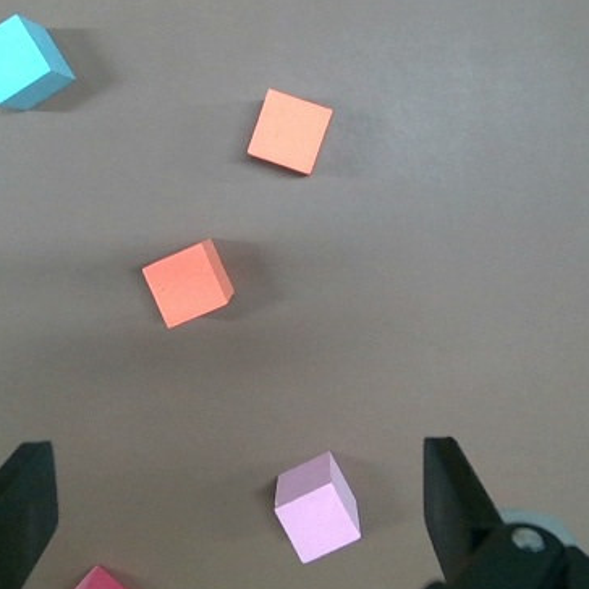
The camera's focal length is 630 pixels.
### Is the x-value of the sky-blue block at pixel <21, 67> larger than that of the pink block at pixel <316, 507> in the image?
no

### Would denying that the sky-blue block at pixel <21, 67> is to the right of the orange block at pixel <290, 128> be a mistake?
no

### Ranking the objects by how close they appear to the image's bottom edge, closest first, does the sky-blue block at pixel <21, 67> rank above the pink block at pixel <316, 507>?
no

### If a scanner read this picture from top to bottom, which of the pink block at pixel <316, 507> or the sky-blue block at pixel <21, 67> would get scanned first?
the sky-blue block

